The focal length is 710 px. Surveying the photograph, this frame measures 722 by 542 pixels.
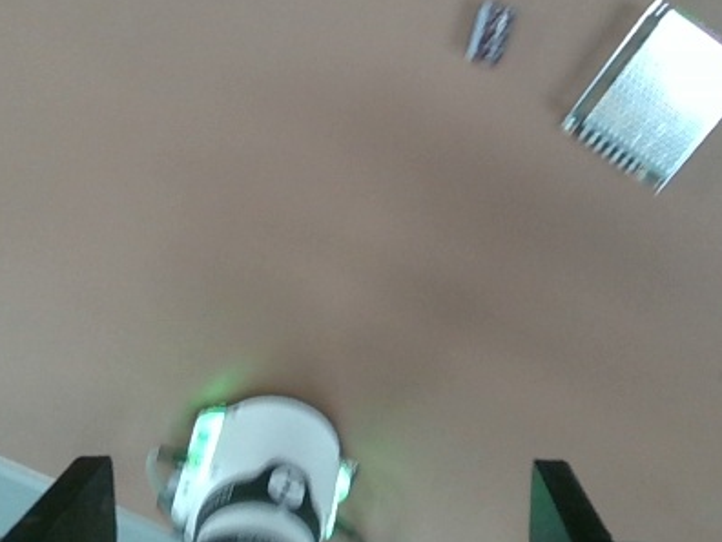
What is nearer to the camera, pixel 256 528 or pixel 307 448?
pixel 256 528

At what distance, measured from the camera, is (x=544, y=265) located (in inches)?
27.78

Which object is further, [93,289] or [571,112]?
[93,289]

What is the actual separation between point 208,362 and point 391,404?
0.202 meters

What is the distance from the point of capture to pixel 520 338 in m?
0.743

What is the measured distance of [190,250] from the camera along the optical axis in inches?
27.82

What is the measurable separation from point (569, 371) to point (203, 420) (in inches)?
15.71

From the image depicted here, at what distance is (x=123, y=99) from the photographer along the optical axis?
641mm

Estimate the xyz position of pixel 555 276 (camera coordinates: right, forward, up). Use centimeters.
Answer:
(19.5, 71.0, -0.5)

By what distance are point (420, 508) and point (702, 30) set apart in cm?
59.4

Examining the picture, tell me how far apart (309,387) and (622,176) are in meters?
0.390

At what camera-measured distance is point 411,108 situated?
0.639 meters

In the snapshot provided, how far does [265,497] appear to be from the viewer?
68.9 cm

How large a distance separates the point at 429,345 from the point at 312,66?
312 mm

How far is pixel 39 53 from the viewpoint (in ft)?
2.047

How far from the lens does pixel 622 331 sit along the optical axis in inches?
29.01

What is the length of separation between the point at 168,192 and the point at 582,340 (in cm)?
44.7

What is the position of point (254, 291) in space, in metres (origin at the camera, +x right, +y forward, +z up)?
(-0.109, 0.725, -0.020)

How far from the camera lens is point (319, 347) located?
754 millimetres

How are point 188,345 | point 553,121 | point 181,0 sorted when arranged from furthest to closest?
point 188,345, point 553,121, point 181,0

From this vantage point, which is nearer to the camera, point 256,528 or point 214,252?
point 256,528

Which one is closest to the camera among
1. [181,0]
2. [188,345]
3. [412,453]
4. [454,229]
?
[181,0]

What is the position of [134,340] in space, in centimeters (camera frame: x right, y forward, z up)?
(-24.0, 75.3, -7.2)
